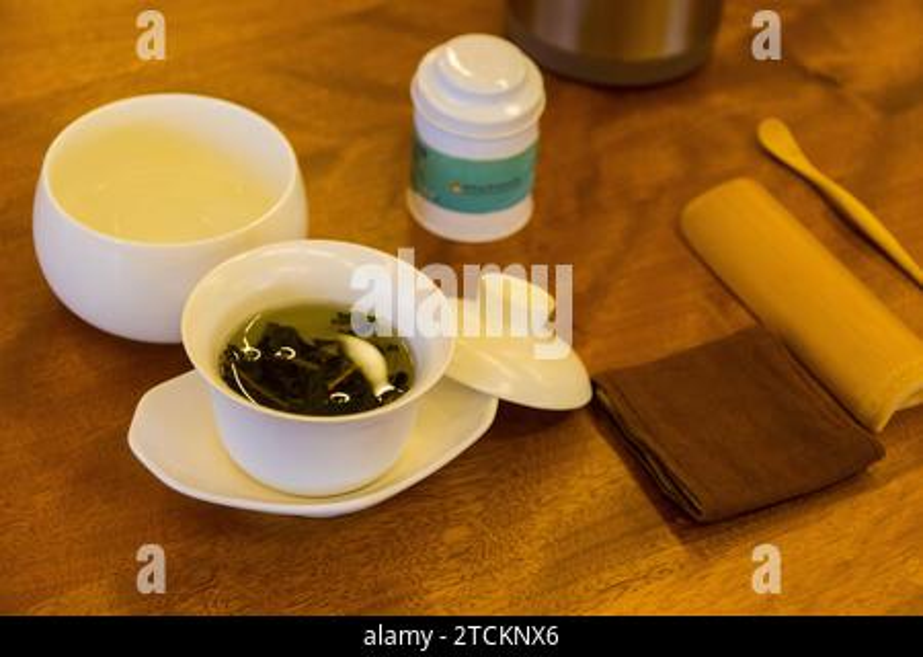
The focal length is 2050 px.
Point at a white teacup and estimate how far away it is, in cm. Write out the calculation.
Pixel: (304, 434)
Opposite edges: (286, 243), (339, 491)
Size in pixels = sqrt((339 - 286)^2 + (491 - 243)^2) = 254 px
Real size: about 9.1 cm
Distance from the camera = focal length * real size / size in pixels = 2050 * 9.1 / 254 = 73.4 cm
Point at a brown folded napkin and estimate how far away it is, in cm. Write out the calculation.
Pixel: (733, 426)
Opposite edges: (597, 401), (883, 452)
Size in pixels = sqrt((883 - 597)^2 + (452 - 401)^2) = 291 px
Real size: about 11.1 cm
Distance from the camera = focal length * real size / size in pixels = 2050 * 11.1 / 291 = 78.2 cm
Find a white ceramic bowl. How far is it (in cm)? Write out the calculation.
Pixel: (161, 267)
Opposite edges: (58, 296), (277, 130)
Size in pixels = sqrt((277 - 58)^2 + (296 - 130)^2) = 275 px
Real size: about 10.4 cm
Distance from the camera = focal length * real size / size in pixels = 2050 * 10.4 / 275 = 77.5 cm
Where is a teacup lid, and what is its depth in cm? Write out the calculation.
Pixel: (515, 348)
Opposite edges: (466, 298), (575, 407)
Size in pixels = sqrt((575 - 466)^2 + (407 - 298)^2) = 154 px
Real size: about 5.8 cm
Distance from the camera = focal length * real size / size in pixels = 2050 * 5.8 / 154 = 77.2 cm
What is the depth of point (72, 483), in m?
0.755
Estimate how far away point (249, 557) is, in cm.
73.8
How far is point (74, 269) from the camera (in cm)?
77.1
